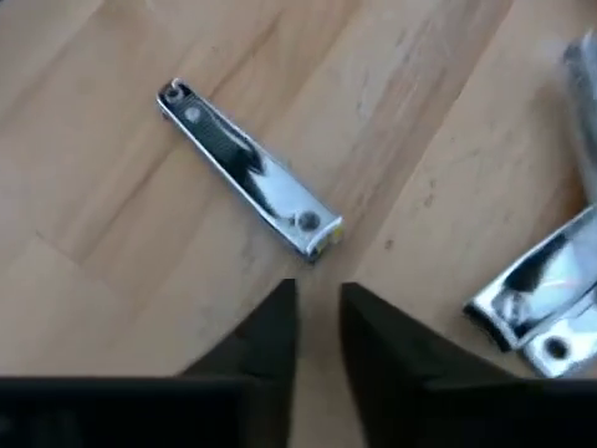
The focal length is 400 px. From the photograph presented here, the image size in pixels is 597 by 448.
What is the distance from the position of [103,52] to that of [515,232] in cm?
15.7

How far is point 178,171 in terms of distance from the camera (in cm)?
13.0

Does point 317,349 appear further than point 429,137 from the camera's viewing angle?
No

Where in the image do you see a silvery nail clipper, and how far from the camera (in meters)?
[248, 168], 0.124 meters

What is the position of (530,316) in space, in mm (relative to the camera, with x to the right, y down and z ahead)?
(57, 23, 102)

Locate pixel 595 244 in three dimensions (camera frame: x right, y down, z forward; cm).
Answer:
(7.6, 0.5, 10.7)

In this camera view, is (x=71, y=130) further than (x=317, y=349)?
Yes

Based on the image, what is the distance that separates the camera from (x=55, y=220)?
0.127m

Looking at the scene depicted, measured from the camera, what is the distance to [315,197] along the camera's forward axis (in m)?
0.120

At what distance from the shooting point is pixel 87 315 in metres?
0.115

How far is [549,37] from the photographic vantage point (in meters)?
0.140

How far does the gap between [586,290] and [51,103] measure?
0.180 meters

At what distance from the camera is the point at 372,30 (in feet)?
0.480

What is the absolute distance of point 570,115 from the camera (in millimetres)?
126

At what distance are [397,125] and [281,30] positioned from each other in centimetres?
5.8

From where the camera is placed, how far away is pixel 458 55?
0.140 meters

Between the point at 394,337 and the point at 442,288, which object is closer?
the point at 394,337

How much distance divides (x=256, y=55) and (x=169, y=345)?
104 mm
